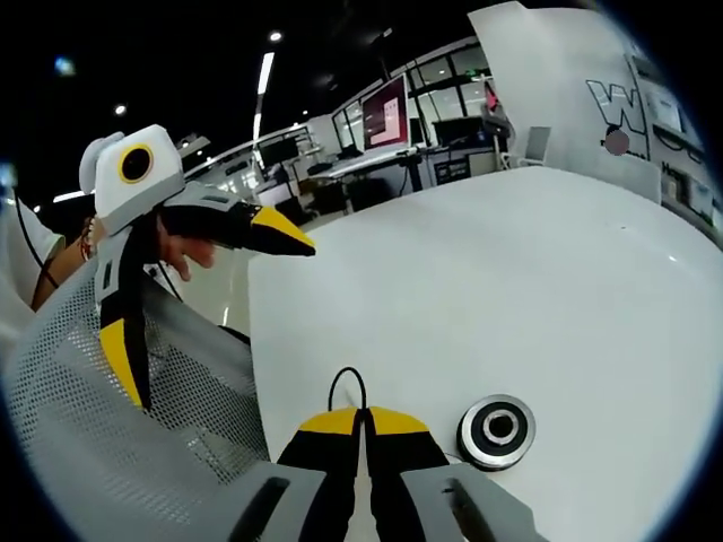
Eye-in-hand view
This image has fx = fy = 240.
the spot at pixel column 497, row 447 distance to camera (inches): 3.4
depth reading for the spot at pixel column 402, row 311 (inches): 8.7
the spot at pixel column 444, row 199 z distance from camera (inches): 19.7
